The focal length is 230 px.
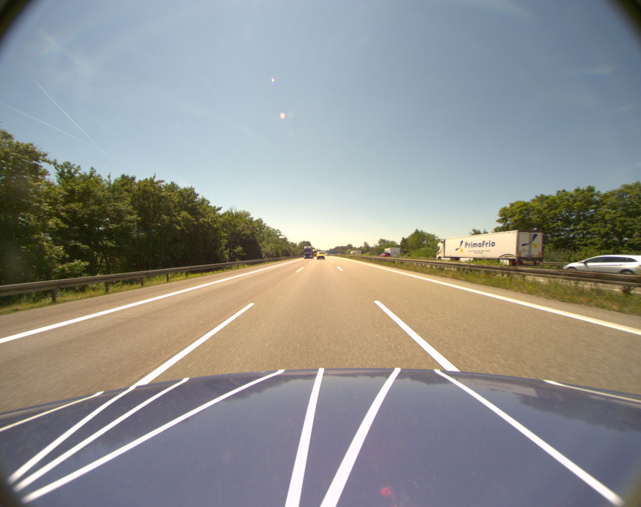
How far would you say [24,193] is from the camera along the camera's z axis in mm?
9903

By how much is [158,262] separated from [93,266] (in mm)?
6581

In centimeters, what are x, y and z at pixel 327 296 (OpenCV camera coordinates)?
(23, 153, 853)

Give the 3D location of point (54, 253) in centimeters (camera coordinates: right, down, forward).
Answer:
(-1293, -11, 1088)

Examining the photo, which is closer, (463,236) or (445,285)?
(445,285)

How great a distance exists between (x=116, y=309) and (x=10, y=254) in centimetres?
687

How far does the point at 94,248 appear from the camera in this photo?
1512cm

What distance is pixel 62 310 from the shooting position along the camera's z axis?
7324 millimetres

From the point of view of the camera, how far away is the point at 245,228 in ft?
124

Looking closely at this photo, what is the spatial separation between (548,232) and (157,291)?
3083cm

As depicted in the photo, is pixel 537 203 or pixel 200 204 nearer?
pixel 200 204

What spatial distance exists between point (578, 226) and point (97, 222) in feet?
159

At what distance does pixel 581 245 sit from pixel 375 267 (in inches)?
1093

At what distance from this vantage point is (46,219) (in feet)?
42.9

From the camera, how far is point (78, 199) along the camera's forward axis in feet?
50.0

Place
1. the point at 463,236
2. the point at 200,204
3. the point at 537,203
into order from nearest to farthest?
1. the point at 200,204
2. the point at 463,236
3. the point at 537,203

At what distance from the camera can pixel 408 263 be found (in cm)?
2112

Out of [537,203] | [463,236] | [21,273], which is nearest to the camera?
[21,273]

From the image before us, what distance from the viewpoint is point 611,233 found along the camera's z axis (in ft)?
84.1

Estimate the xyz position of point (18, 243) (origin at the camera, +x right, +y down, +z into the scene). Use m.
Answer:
(-13.03, -0.52, 9.68)

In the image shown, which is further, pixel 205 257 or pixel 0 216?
pixel 205 257

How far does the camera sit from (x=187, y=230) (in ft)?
72.1

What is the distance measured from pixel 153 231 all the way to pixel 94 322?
48.6 feet
